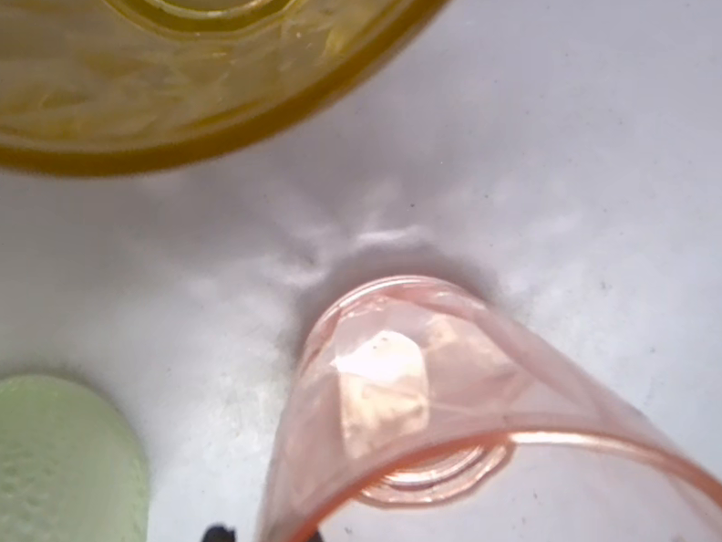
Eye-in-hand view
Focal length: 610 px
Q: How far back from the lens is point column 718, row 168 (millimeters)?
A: 150 millimeters
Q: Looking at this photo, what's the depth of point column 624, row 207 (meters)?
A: 0.151 meters
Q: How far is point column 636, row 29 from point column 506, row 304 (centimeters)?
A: 6.3 centimeters
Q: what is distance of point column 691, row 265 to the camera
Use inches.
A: 6.2 inches
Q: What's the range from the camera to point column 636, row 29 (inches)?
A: 5.5 inches
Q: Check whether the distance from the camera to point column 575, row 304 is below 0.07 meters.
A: no
